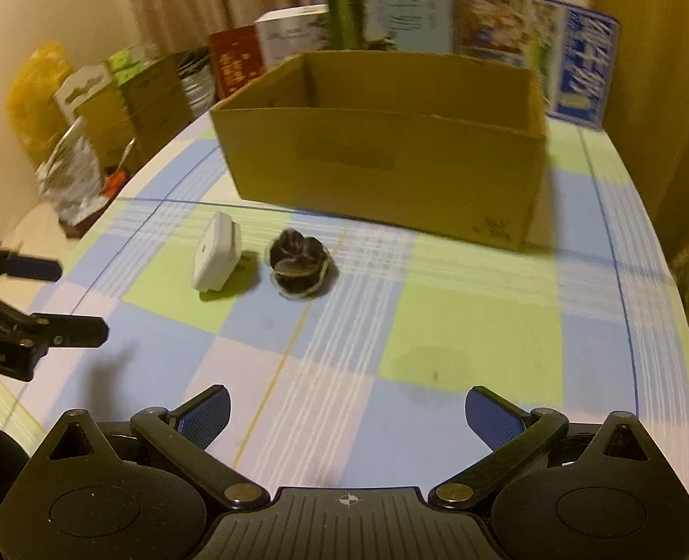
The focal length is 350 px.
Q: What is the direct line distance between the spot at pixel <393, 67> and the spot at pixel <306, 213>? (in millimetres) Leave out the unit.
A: 240
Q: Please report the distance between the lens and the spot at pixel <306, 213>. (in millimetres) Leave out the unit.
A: 408
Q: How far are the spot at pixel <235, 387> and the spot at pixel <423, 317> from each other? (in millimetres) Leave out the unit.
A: 165
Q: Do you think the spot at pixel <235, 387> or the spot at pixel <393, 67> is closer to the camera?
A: spot at pixel <235, 387>
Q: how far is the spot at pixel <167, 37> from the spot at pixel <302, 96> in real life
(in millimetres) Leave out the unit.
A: 1666
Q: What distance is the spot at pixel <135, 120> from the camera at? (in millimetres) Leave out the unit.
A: 1014
